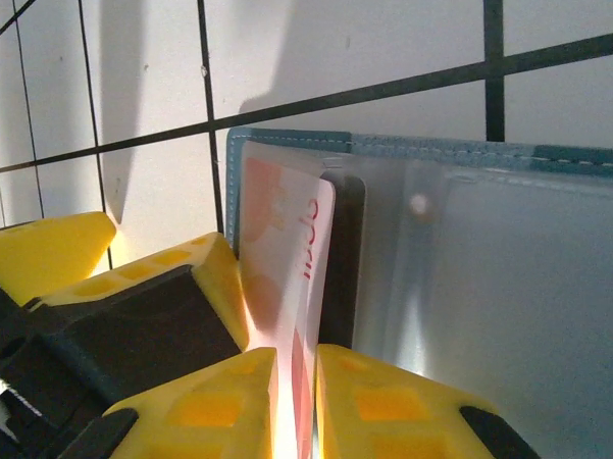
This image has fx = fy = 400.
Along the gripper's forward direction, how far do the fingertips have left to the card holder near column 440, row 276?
Approximately 1.8cm.

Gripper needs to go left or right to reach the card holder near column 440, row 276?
Right.

